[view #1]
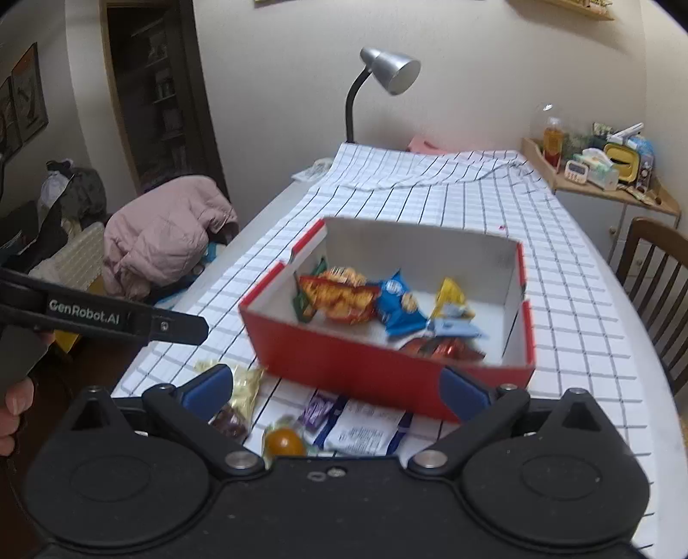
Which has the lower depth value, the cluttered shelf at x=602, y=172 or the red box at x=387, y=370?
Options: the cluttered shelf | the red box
the red box
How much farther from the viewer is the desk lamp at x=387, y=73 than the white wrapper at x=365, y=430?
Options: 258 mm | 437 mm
437 mm
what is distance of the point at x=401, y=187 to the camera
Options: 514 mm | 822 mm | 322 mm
822 mm
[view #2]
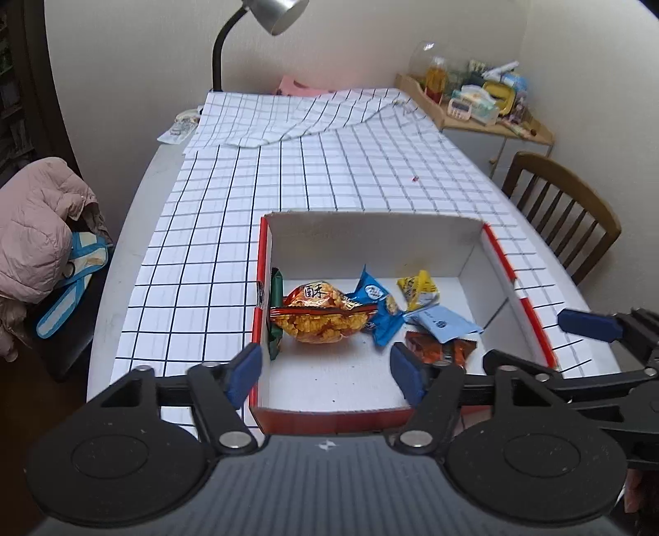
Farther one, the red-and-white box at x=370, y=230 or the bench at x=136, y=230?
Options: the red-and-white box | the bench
the bench
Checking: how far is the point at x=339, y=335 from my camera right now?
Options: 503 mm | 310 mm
310 mm
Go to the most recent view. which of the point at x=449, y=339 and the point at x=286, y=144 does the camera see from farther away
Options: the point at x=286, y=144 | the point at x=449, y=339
the point at x=286, y=144
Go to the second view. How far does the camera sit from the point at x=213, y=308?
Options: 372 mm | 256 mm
372 mm
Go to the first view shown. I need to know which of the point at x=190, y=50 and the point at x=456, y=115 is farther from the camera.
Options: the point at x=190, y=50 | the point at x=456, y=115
the point at x=190, y=50
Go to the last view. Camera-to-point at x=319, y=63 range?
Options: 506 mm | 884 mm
884 mm
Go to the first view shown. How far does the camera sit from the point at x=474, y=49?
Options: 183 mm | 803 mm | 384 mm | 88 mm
803 mm
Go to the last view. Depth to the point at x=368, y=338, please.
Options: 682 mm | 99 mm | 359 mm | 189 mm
359 mm
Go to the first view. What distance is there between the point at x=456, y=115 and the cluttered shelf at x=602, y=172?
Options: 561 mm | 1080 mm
561 mm
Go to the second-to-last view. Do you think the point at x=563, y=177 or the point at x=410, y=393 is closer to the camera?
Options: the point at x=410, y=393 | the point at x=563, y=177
the point at x=410, y=393
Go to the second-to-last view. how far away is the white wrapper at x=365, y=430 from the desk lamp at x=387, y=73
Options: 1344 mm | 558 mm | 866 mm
866 mm
